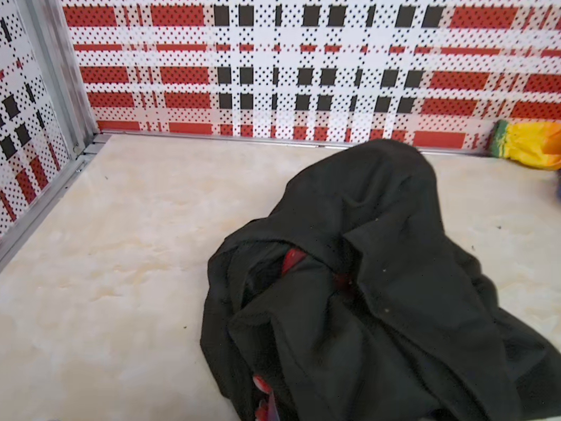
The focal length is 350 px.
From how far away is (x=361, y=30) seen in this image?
47.3cm

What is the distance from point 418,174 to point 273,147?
250mm

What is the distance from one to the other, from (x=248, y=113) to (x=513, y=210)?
34.4 centimetres

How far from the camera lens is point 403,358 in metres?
0.20

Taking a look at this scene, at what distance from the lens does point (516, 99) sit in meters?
0.52

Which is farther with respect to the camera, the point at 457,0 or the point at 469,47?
the point at 469,47

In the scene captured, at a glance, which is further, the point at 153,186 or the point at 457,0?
the point at 457,0

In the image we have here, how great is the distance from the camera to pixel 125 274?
12.03 inches

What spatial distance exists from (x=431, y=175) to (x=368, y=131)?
0.29 m

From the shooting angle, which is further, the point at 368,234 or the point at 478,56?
the point at 478,56

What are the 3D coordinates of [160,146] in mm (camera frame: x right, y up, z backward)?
(-166, 80, -475)

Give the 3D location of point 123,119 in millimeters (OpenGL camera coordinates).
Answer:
(-245, 131, -538)

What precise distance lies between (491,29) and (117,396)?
0.54 m

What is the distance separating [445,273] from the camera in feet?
0.73

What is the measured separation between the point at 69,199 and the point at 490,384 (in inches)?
16.01

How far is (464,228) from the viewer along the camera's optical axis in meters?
0.38

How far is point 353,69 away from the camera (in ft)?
1.65

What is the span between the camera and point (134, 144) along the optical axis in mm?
478

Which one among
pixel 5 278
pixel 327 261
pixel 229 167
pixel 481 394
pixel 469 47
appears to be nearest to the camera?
pixel 481 394

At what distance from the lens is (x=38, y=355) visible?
0.786 feet

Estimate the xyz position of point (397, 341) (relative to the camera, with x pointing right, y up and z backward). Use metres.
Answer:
(0.062, -0.067, -0.199)

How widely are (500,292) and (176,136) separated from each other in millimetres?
449

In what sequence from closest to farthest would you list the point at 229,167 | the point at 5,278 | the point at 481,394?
the point at 481,394 → the point at 5,278 → the point at 229,167
